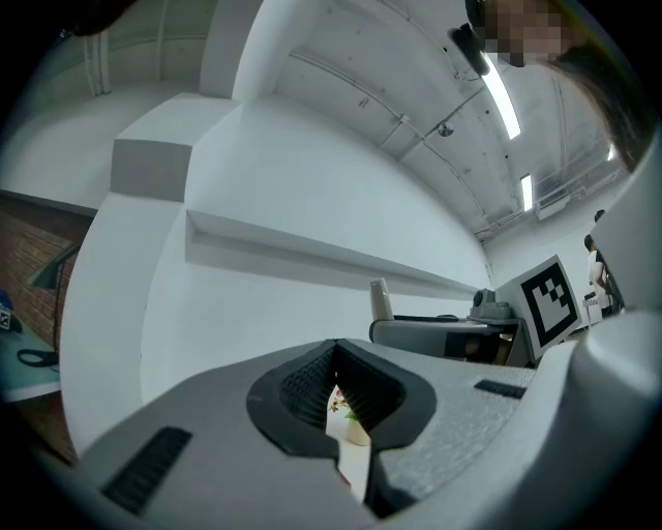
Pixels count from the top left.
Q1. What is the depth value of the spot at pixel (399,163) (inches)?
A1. Roughly 75.6 inches from the viewpoint.

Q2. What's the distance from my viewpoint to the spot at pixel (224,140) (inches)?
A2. It's about 23.5 inches away.

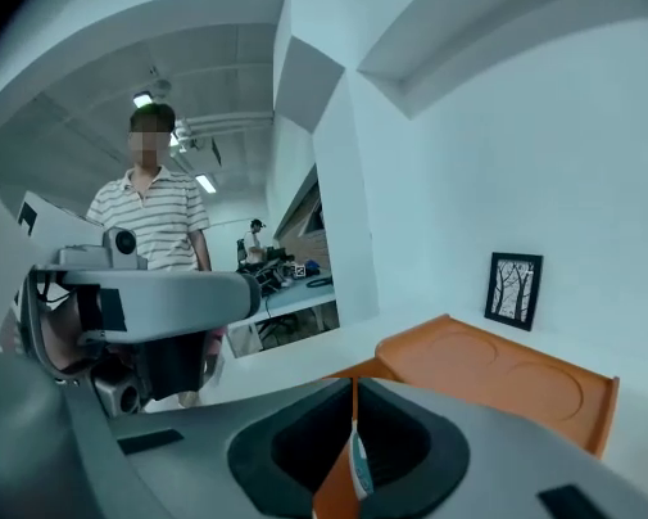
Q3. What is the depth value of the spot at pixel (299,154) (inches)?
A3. Roughly 53.4 inches from the viewpoint.

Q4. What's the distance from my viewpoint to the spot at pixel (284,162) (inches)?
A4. It's about 77.9 inches away.

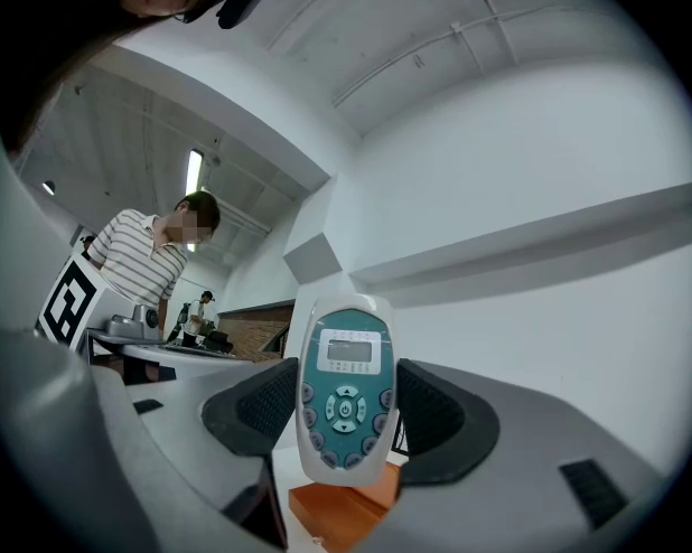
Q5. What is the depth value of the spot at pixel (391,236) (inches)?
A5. Roughly 27.9 inches from the viewpoint.

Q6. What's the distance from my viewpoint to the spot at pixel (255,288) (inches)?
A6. It's about 78.7 inches away.

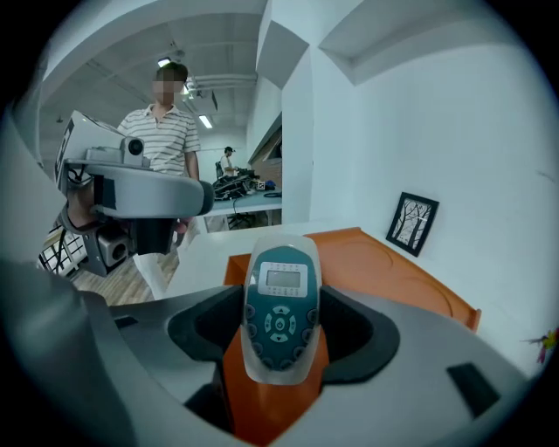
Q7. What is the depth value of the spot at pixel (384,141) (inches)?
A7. Roughly 12.6 inches from the viewpoint.

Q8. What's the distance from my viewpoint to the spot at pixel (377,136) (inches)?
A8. It's about 13.3 inches away.

